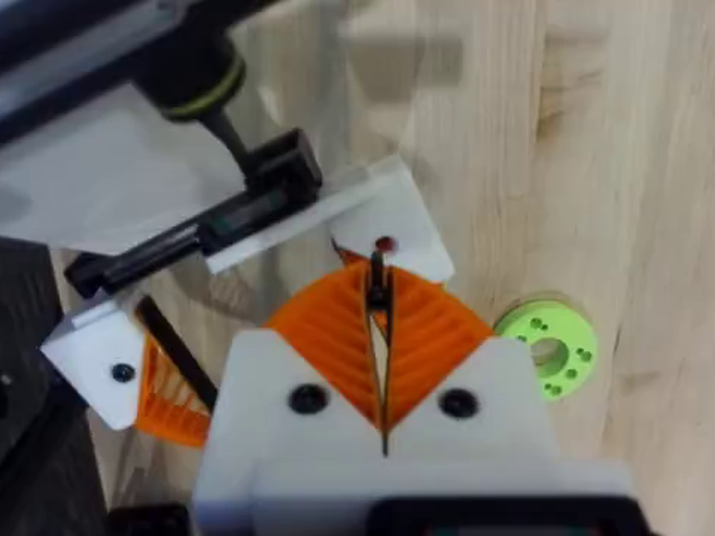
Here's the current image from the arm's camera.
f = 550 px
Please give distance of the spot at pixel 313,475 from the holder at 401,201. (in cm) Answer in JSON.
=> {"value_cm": 13.0}
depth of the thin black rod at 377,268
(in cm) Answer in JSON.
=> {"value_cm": 18.8}
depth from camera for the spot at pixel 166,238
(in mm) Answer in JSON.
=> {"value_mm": 205}
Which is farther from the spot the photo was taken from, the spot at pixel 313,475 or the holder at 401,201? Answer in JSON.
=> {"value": "holder at 401,201"}
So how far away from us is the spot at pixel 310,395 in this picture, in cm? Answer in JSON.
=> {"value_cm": 14.3}
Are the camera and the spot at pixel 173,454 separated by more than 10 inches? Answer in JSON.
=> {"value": true}
